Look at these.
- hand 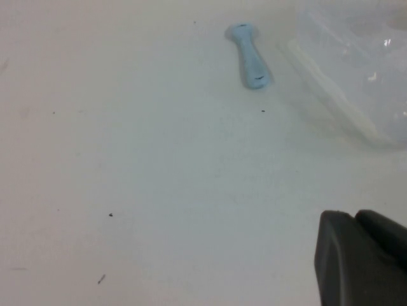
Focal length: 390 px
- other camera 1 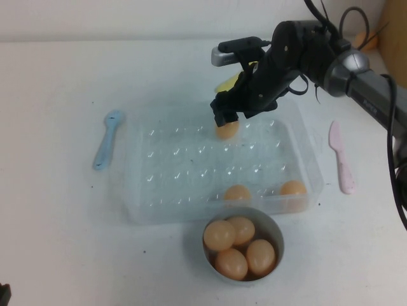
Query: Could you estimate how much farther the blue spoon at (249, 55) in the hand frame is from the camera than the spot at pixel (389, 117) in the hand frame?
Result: 10.1 cm.
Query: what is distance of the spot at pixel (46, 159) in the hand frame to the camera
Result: 34.7 cm.
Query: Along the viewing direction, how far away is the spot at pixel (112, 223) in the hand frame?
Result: 29.3 cm.
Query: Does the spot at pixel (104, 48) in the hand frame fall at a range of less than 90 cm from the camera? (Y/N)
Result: Y.
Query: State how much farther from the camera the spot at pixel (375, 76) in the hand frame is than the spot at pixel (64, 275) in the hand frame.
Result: 7.1 cm.
